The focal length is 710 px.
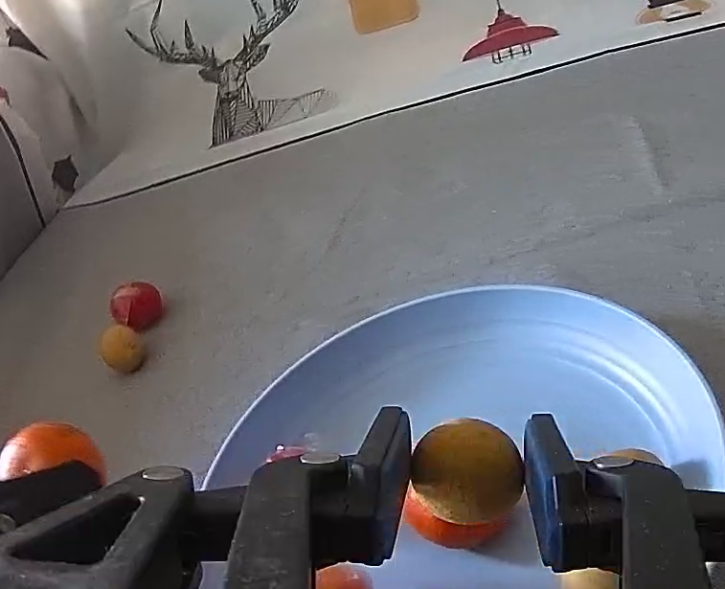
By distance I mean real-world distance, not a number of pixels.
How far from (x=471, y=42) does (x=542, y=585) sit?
475 millimetres

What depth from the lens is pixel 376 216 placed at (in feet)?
1.458

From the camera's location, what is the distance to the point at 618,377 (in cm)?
26.5

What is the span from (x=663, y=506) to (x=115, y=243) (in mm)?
536

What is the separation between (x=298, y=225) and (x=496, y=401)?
22.5 centimetres

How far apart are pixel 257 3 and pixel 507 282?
1.402ft

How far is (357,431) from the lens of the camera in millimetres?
309

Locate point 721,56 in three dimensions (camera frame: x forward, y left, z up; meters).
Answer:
(0.429, -0.244, 0.164)

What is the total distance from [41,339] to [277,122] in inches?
10.81

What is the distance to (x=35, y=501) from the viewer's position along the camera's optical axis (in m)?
0.184

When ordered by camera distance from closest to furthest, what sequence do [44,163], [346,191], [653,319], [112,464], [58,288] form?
[653,319] < [112,464] < [346,191] < [58,288] < [44,163]

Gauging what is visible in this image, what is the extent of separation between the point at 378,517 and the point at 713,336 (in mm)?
223

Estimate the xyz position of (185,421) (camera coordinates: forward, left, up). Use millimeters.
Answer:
(366, 94, -67)

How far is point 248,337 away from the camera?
1.315 feet

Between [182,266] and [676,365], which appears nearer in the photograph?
[676,365]

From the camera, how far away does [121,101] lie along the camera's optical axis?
69.2 cm

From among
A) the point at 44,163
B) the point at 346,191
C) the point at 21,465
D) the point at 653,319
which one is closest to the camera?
the point at 21,465

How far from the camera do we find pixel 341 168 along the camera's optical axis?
1.670 ft

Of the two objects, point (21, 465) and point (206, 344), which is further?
point (206, 344)

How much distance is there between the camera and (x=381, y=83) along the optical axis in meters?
0.591

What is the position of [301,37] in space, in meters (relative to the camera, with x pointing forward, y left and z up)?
(0.638, 0.062, 0.237)

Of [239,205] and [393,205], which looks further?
[239,205]

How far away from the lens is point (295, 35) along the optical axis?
25.17 inches
